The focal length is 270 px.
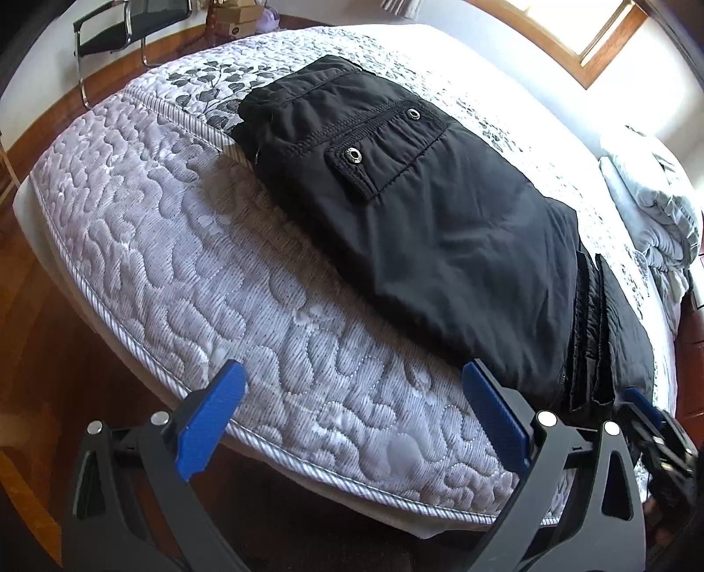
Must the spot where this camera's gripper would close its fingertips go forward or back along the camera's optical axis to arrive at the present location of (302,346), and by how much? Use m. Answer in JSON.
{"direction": "forward", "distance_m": 0.034}

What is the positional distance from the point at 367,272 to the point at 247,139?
157mm

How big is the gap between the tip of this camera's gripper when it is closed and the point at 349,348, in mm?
43

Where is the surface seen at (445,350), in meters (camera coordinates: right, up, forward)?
(0.065, -0.044, 0.182)

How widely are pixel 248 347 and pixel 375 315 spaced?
8.9 cm

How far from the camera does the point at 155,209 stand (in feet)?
0.529

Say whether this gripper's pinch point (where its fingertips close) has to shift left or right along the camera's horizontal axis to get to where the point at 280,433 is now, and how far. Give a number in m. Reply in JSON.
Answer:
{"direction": "left", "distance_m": 0.045}

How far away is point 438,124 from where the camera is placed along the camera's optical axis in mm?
207

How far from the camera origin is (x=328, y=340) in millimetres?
172

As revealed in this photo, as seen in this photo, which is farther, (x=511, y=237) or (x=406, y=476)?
(x=511, y=237)

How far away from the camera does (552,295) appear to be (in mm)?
201

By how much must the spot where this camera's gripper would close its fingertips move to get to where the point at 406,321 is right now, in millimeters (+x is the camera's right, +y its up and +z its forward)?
(35, 13, 47)

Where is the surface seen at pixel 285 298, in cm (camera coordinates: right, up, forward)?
(-4.5, -0.6, 17.4)

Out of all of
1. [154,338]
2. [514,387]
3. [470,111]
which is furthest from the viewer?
[470,111]

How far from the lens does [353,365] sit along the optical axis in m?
0.170

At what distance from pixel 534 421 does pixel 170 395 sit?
19.1 centimetres

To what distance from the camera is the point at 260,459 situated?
139 mm

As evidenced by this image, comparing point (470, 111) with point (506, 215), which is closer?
point (506, 215)

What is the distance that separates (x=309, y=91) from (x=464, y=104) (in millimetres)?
436

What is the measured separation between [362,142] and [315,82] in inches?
3.21

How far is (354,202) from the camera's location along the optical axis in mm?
169

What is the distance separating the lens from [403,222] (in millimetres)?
180

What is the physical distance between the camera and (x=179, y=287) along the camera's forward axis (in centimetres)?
15.2

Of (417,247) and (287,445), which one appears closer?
(287,445)

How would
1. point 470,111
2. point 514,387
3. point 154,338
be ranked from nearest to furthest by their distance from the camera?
point 154,338
point 514,387
point 470,111

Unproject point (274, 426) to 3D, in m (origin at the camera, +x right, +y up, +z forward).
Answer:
(-0.049, -0.084, 0.144)

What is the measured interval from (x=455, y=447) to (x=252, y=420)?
0.145 meters
